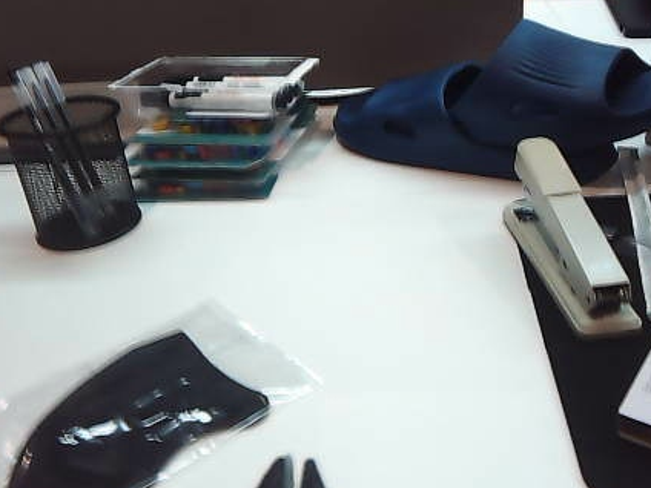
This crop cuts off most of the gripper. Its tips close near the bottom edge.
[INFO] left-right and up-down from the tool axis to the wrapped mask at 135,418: 11.4 cm to the left, 21.1 cm down
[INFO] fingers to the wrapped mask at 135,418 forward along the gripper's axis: 19.5 cm
